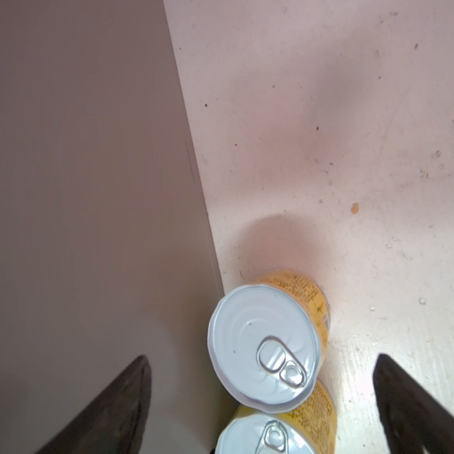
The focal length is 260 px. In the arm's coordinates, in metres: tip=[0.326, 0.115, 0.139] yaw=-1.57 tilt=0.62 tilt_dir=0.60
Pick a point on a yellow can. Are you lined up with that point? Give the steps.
Yellow can: pixel (266, 336)
Where the gripper would land if lowered straight down: (297, 313)
Error right in the picture ≈ -0.020 m
Error up in the picture ≈ -0.015 m
Picture right, in the arm's axes = (cos(yaw), sin(yaw)) = (cos(-1.57), sin(-1.57)) = (0.001, -1.000)
Picture up, in the arm's axes = (-sin(yaw), cos(yaw)) = (1.000, 0.001)
Move = error right * picture right + error up * picture up = -0.020 * (0.001, -1.000) + (-0.015) * (1.000, 0.001) = (-0.015, 0.020) m
Target = tip + move = (0.326, 0.115) + (-0.015, 0.020) = (0.311, 0.135) m
Length of the move = sqrt((-0.015)^2 + 0.020^2) = 0.025 m
Lined up (within 0.02 m)? 0.025 >= 0.02, so no
